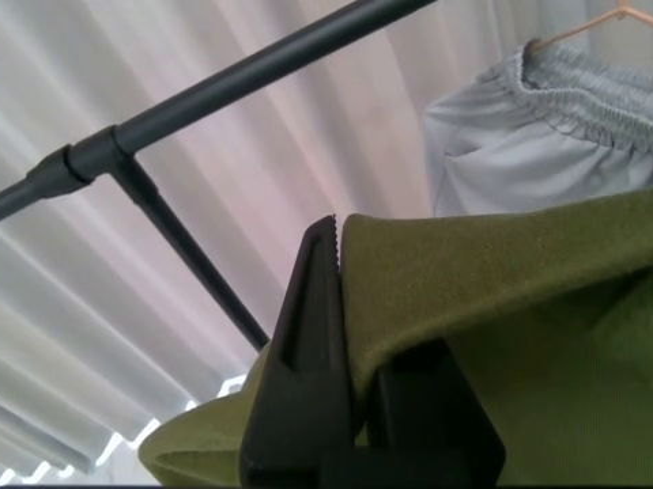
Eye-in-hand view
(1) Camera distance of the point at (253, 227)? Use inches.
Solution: The estimated depth of the point at (253, 227) from the camera is 50.1 in.
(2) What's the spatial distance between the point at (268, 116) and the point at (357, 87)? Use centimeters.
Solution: Measured in 3D, the distance from the point at (268, 116) to the point at (357, 87) is 21.7 cm.
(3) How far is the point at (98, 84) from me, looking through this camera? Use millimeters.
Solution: Relative to the camera, the point at (98, 84) sits at a depth of 942 mm.
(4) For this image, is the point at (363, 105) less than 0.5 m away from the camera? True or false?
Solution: False.
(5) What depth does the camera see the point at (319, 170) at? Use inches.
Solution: The point at (319, 170) sits 45.5 in from the camera.
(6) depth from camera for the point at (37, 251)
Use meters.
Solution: The z-distance from the camera to the point at (37, 251) is 1.154 m.
